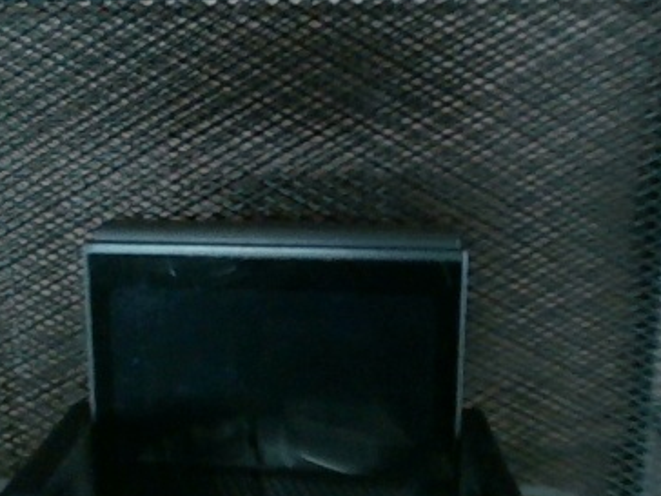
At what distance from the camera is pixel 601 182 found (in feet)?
0.71

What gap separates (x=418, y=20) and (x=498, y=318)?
0.10 metres

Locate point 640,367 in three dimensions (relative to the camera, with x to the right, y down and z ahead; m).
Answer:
(0.101, 0.039, 0.234)

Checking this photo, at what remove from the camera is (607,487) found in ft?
0.81

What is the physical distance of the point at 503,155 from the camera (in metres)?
0.21

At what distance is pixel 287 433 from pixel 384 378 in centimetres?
2.2

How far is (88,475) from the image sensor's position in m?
0.15

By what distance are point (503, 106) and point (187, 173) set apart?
98mm

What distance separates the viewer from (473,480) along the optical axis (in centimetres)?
13.4

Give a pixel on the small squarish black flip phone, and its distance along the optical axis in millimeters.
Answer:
(275,358), 138 millimeters

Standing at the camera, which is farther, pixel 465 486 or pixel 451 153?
pixel 451 153

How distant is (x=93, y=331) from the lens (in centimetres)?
13.9

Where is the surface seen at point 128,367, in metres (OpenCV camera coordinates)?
(-0.039, 0.023, 0.140)

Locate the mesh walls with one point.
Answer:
(291, 93)

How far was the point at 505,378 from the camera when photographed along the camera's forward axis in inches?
9.24

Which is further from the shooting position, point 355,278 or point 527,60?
point 527,60

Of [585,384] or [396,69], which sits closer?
[396,69]

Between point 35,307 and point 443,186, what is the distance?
0.13 meters

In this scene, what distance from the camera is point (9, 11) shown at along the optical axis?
7.79 inches
